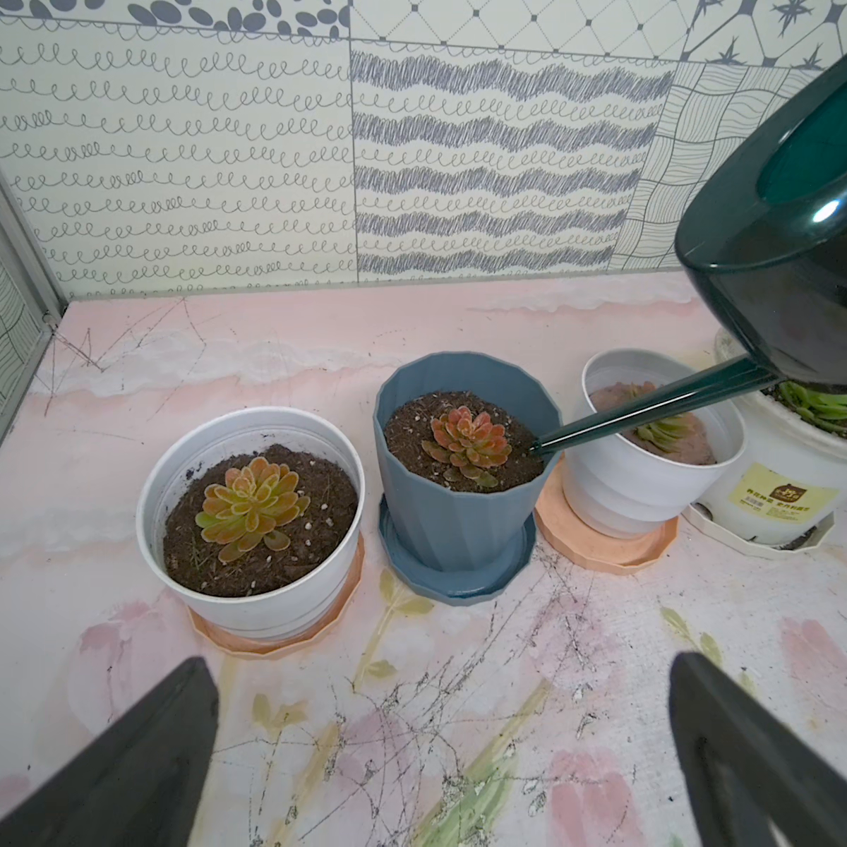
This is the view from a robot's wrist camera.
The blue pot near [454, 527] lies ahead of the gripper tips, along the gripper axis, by 7.5 inches.
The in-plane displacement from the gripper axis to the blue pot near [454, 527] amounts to 0.3 inches to the right and 4.7 inches down.
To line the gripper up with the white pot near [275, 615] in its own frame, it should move 3.7 inches to the left and 5.1 inches down.
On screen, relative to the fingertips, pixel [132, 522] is higher.
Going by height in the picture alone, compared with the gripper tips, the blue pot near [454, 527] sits higher.
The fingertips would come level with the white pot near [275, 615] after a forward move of 5.1 inches.
